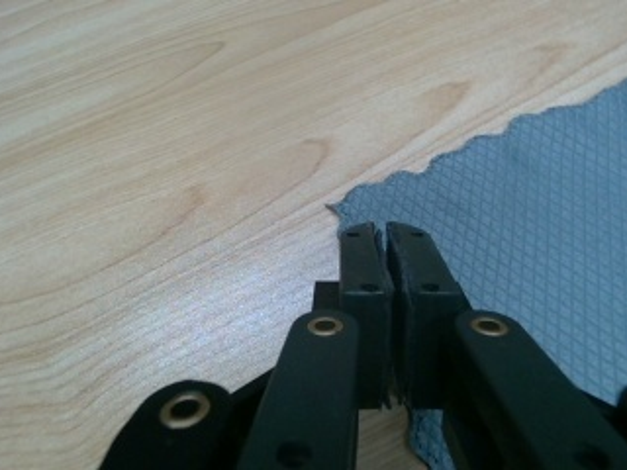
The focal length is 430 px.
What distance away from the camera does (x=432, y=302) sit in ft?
0.237

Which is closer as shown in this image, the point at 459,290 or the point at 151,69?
the point at 459,290

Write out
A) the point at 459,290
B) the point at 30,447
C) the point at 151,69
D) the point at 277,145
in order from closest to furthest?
the point at 459,290
the point at 30,447
the point at 277,145
the point at 151,69

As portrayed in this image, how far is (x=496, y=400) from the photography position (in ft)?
0.174

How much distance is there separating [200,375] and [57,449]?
3.8cm

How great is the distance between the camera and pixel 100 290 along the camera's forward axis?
0.125 meters

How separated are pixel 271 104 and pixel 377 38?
47mm

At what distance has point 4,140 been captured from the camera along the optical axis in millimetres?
159

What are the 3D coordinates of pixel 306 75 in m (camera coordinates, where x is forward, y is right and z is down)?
(0.150, -0.002, -0.056)

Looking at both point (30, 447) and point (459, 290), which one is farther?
point (30, 447)

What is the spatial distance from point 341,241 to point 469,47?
96 millimetres

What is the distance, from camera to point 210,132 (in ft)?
0.477

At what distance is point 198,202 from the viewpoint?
13.4 cm

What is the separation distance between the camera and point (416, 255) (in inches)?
3.32

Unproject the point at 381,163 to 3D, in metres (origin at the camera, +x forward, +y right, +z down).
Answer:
(0.129, 0.021, -0.022)

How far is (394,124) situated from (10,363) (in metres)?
0.130

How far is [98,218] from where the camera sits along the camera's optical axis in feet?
0.449
